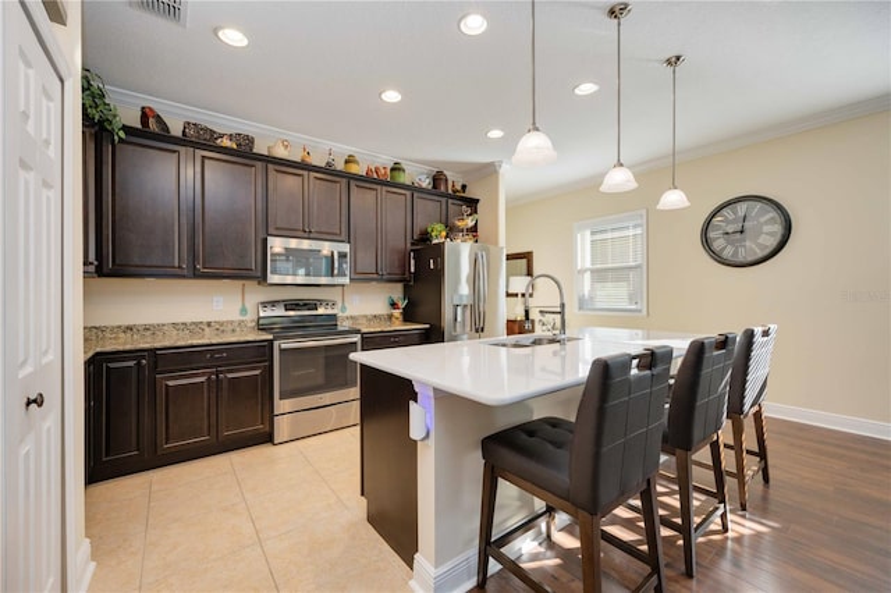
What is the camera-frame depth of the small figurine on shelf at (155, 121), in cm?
276.0
